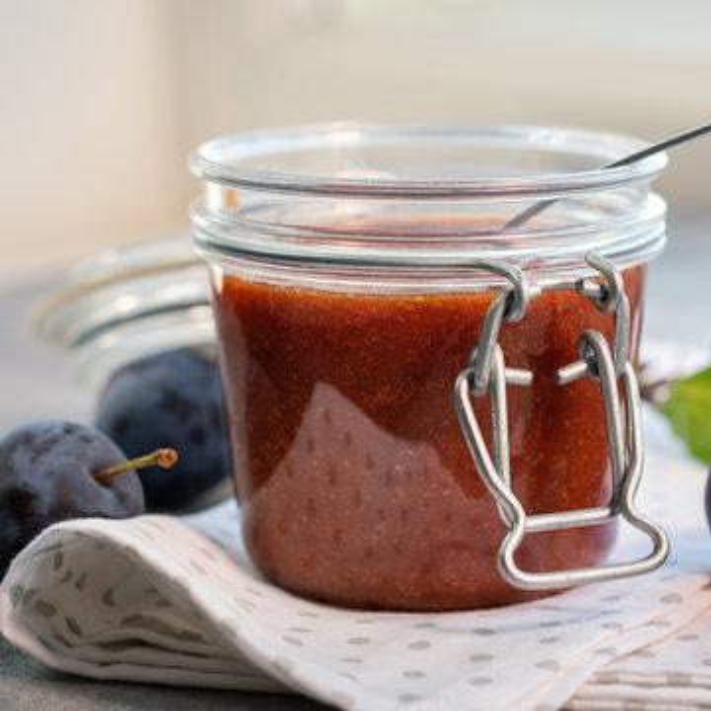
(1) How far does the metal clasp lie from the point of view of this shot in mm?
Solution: 401mm
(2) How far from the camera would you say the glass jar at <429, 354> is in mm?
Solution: 404mm
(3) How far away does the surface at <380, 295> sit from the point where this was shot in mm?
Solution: 405mm
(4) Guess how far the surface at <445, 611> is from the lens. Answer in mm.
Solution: 421mm
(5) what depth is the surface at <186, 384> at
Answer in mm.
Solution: 493mm
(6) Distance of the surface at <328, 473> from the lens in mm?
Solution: 418mm
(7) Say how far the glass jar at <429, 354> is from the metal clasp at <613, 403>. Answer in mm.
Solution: 36mm
